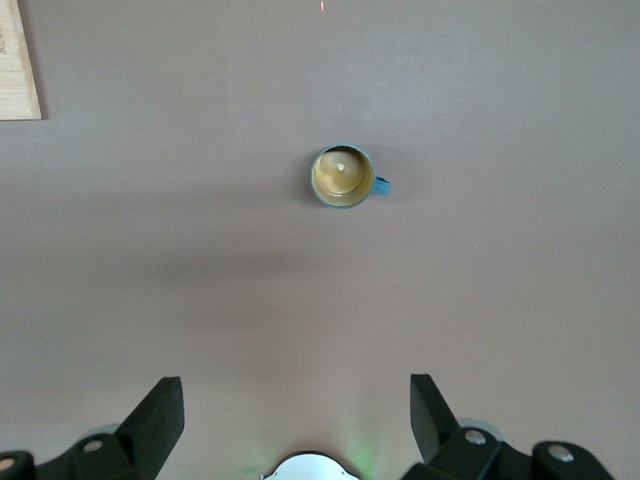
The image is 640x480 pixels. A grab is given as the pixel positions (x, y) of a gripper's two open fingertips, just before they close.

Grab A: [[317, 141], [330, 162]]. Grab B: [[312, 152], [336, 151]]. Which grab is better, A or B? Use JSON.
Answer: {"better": "A", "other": "slips"}

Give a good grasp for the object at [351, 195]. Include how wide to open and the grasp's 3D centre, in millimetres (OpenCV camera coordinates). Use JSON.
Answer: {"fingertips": [[358, 170], [379, 163]], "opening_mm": 30, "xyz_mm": [65, -104, 539]}

